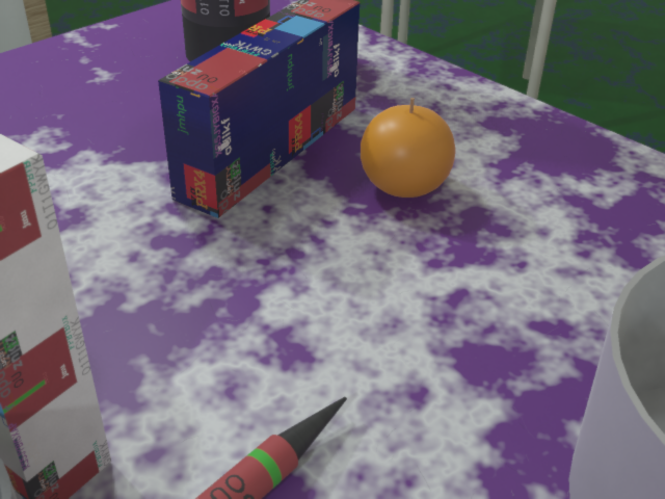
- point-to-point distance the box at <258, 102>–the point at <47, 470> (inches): 11
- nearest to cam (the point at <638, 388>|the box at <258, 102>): point at <638, 388>
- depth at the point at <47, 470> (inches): 14
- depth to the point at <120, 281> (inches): 19
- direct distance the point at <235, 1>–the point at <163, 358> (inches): 14
